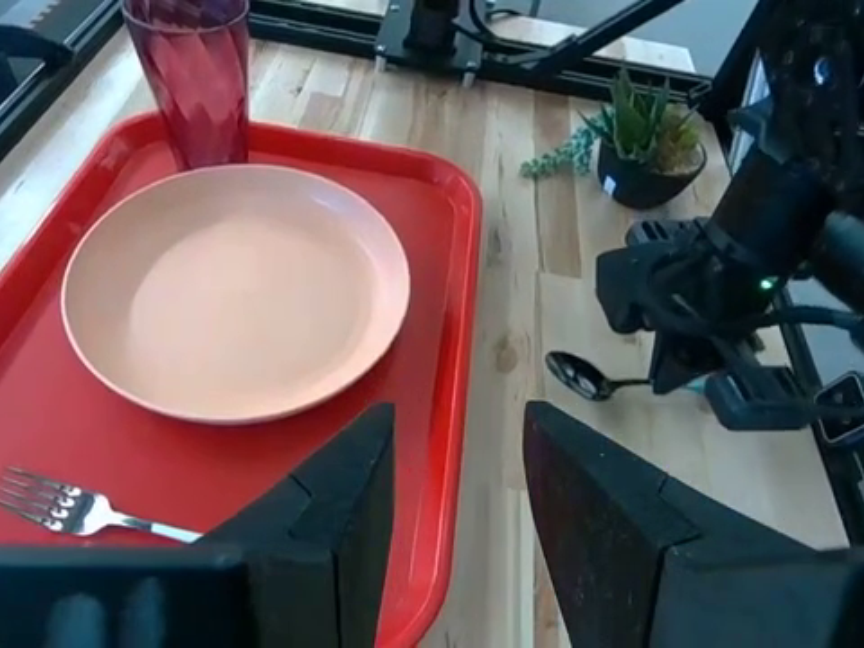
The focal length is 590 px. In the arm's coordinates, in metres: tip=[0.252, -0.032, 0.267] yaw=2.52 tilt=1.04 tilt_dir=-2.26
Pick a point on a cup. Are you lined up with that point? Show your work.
Cup: pixel (188, 33)
Where the gripper would land if lowered vertically: below the image
Gap right in the image ≈ -0.161 m
Gap up in the image ≈ 0.366 m
Image right, in the arm's axes = (cos(yaw), sin(yaw)) = (cos(2.52), sin(2.52)) = (-0.813, 0.582)
Image up, in the arm's axes = (-sin(yaw), cos(yaw)) = (-0.582, -0.813)
Move = gap right × image right + gap up × image up = -0.161 × (-0.813, 0.582) + 0.366 × (-0.582, -0.813) = (-0.082, -0.391) m
Target = tip + move = (0.252, -0.032) + (-0.082, -0.391) = (0.170, -0.423) m
Distance to move = √((-0.082)² + (-0.391)²) = 0.400 m
Lined up (within 0.02 m)? 0.400 ≥ 0.02, so no
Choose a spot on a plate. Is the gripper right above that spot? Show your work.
Plate: pixel (236, 279)
Where the gripper would land if lowered vertically: below the image
Gap right in the image ≈ -0.127 m
Gap up in the image ≈ 0.275 m
Image right, in the arm's axes = (cos(yaw), sin(yaw)) = (cos(2.52), sin(2.52)) = (-0.813, 0.582)
Image up, in the arm's axes = (-sin(yaw), cos(yaw)) = (-0.582, -0.813)
Move = gap right × image right + gap up × image up = -0.127 × (-0.813, 0.582) + 0.275 × (-0.582, -0.813) = (-0.057, -0.297) m
Target = tip + move = (0.252, -0.032) + (-0.057, -0.297) = (0.195, -0.329) m
Distance to move = √((-0.057)² + (-0.297)²) = 0.302 m
Lined up (within 0.02 m)? 0.302 ≥ 0.02, so no
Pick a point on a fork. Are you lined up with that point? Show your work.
Fork: pixel (69, 510)
Where the gripper would land if lowered vertically: below the image
Gap right in the image ≈ -0.191 m
Gap up in the image ≈ 0.082 m
Image right, in the arm's axes = (cos(yaw), sin(yaw)) = (cos(2.52), sin(2.52)) = (-0.813, 0.582)
Image up, in the arm's axes = (-sin(yaw), cos(yaw)) = (-0.582, -0.813)
Move = gap right × image right + gap up × image up = -0.191 × (-0.813, 0.582) + 0.082 × (-0.582, -0.813) = (0.108, -0.178) m
Target = tip + move = (0.252, -0.032) + (0.108, -0.178) = (0.360, -0.210) m
Distance to move = √(0.108² + (-0.178)²) = 0.208 m
Lined up (within 0.02 m)? 0.208 ≥ 0.02, so no
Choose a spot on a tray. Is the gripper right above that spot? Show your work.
Tray: pixel (8, 405)
Where the gripper would land if lowered vertically: below the image
Gap right in the image ≈ -0.256 m
Gap up in the image ≈ 0.151 m
Image right, in the arm's axes = (cos(yaw), sin(yaw)) = (cos(2.52), sin(2.52)) = (-0.813, 0.582)
Image up, in the arm's axes = (-sin(yaw), cos(yaw)) = (-0.582, -0.813)
Move = gap right × image right + gap up × image up = -0.256 × (-0.813, 0.582) + 0.151 × (-0.582, -0.813) = (0.120, -0.272) m
Target = tip + move = (0.252, -0.032) + (0.120, -0.272) = (0.372, -0.304) m
Distance to move = √(0.120² + (-0.272)²) = 0.297 m
Lined up (within 0.02 m)? 0.297 ≥ 0.02, so no
